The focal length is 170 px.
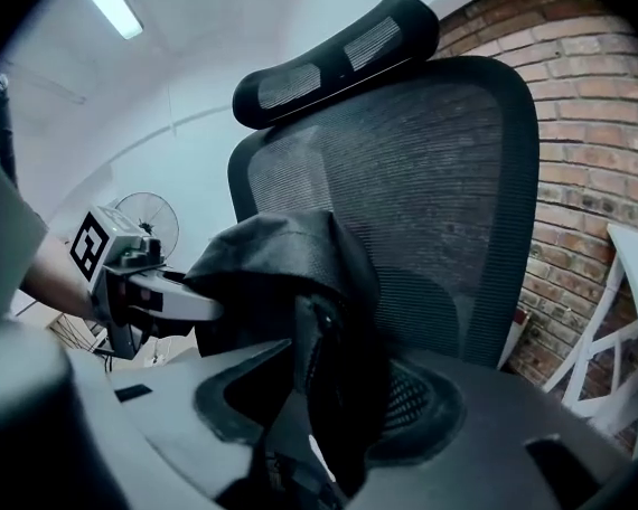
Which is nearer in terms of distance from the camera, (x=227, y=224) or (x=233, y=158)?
(x=233, y=158)

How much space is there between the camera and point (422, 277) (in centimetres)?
17.8

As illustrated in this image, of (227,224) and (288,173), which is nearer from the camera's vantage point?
(288,173)

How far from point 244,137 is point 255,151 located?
1739 mm

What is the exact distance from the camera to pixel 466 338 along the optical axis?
5.83 inches

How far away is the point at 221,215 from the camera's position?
5.503 feet

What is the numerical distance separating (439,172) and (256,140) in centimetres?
33.5

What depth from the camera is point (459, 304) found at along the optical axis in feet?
0.503

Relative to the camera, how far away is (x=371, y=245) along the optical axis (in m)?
0.212

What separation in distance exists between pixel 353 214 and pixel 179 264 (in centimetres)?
214.9

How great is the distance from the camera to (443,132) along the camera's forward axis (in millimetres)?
132

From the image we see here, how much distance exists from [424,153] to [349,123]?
110 millimetres

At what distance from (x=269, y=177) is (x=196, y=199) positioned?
1802 millimetres

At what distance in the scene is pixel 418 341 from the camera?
190 millimetres

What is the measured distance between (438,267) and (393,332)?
109 millimetres

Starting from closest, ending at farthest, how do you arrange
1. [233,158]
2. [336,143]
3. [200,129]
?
1. [336,143]
2. [233,158]
3. [200,129]

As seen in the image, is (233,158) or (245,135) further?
(245,135)

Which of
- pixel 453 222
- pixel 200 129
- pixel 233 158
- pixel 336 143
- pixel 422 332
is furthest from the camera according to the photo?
pixel 200 129

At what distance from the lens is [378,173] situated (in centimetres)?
18.8

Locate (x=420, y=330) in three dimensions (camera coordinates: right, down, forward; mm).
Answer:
(129, 98, 186)

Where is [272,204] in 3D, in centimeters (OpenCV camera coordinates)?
(-8.7, -9.5, 30.3)

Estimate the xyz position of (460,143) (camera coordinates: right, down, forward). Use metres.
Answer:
(0.148, -0.119, 0.125)

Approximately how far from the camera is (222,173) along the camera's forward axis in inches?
61.75
